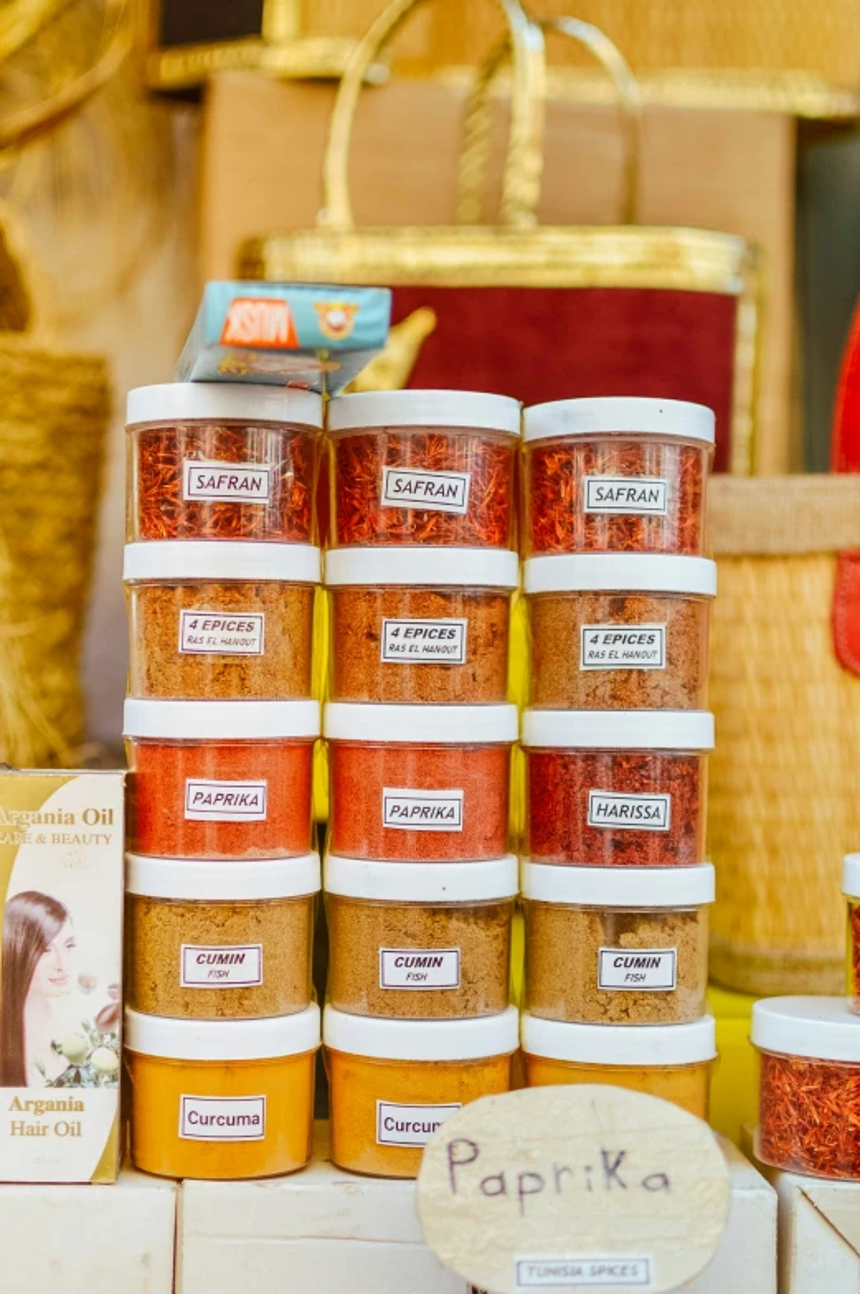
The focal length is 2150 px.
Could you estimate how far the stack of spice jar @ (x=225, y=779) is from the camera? 781 millimetres
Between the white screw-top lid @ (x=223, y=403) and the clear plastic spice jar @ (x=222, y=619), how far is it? 78 millimetres
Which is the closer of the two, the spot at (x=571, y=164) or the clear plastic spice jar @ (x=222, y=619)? the clear plastic spice jar @ (x=222, y=619)
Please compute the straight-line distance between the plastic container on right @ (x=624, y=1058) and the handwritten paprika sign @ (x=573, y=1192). 94 millimetres
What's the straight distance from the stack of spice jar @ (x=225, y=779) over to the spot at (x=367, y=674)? 65 millimetres
